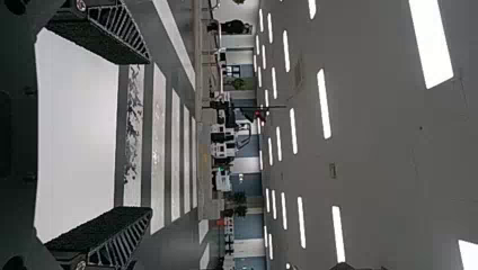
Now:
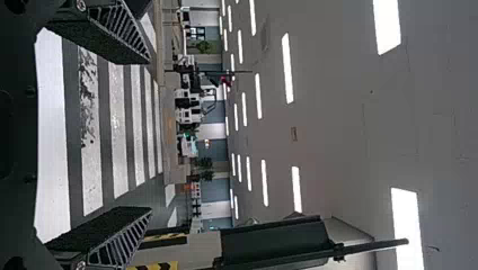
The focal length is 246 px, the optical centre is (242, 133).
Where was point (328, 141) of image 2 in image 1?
[373, 180]
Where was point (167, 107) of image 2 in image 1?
[203, 143]
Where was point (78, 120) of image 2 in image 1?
[123, 157]
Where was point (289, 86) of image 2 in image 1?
[326, 121]
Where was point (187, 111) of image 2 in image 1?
[222, 146]
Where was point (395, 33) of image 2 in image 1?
[445, 64]
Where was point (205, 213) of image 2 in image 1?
[238, 250]
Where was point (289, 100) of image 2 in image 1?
[326, 136]
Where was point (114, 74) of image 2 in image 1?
[157, 113]
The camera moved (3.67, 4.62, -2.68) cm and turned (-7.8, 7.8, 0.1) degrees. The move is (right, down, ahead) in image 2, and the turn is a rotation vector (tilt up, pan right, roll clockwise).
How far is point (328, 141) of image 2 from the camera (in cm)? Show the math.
Match in image 1: (373, 180)
Lens distortion: small
Without the rotation = (373, 180) rotated by (7.8, -7.8, -0.1) degrees = (331, 144)
Shift in x = 331 - 328 = 3 px, too small to triangulate
Estimated depth ≈ 319.0 cm
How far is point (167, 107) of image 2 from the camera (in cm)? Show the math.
Match in image 1: (203, 143)
Lens distortion: small
Without the rotation = (203, 143) rotated by (7.8, -7.8, -0.1) degrees = (167, 109)
Shift in y = 109 - 107 = 2 px, too small to triangulate
Estimated depth ≈ 706.9 cm
